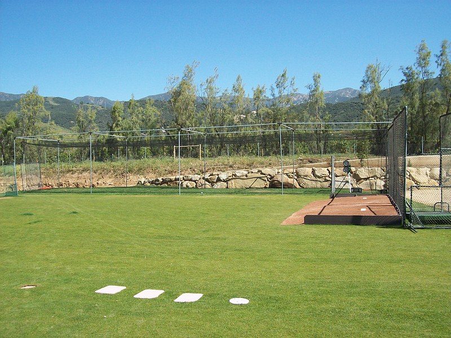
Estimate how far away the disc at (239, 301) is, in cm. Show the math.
Opposite edges: (229, 301), (249, 301)
True size ~ 23.1 cm
Size in pixels = 249 - 229 = 20 px
Focal length ~ 470 px
Distance = focal length * true size / size in pixels = 470 * 23.1 / 20 = 542.9 cm
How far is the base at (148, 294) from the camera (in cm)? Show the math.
Opposite edges: (133, 296), (164, 290)
True size ~ 38.7 cm
Size in pixels = sqrt((164 - 133)**2 + (296 - 290)**2) = 32 px
Distance = focal length * true size / size in pixels = 470 * 38.7 / 32 = 568.4 cm
